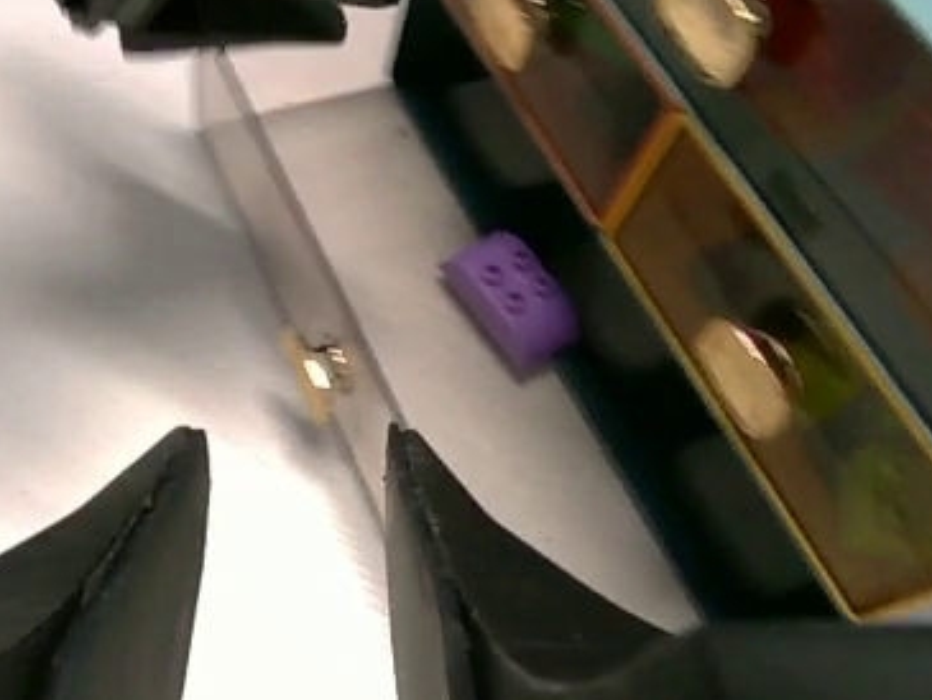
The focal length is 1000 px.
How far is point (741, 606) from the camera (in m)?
0.399
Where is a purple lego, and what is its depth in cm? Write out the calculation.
Position in the image: (499, 277)
Edge pixels: (473, 247), (555, 354)
Apparent size = √((555 - 473)² + (354 - 247)²) = 135 px
Real size ≈ 6.0 cm
Depth = focal length · real size / apparent size = 1000 · 6.0 / 135 = 44.4 cm
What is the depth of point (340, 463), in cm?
41.6
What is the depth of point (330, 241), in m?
0.470
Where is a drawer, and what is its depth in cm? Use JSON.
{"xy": [879, 507], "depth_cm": 29.6}
